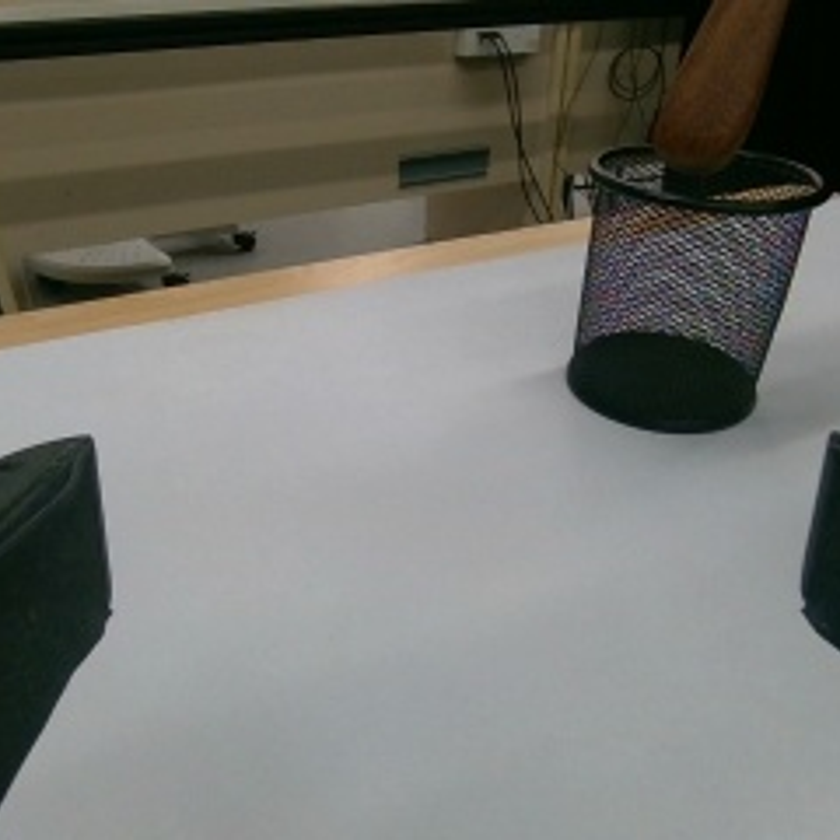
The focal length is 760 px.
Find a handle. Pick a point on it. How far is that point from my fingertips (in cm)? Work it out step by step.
Where the fingertips would meet: pixel (436, 470), depth ≈ 11.4 cm
Handle: pixel (719, 82), depth ≈ 26.7 cm
Ahead = object depth − fingertip depth = 26.7 − 11.4 = 15.3 cm
Right of the fingertips ≈ 11.3 cm
Down from the fingertips ≈ -12.7 cm
Distance = √(ahead² + right² + down²) = √(15.3² + 11.3² + (-12.7)²) = 22.9 cm
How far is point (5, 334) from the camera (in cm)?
45.6
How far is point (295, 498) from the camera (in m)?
0.284
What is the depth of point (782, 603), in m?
0.235
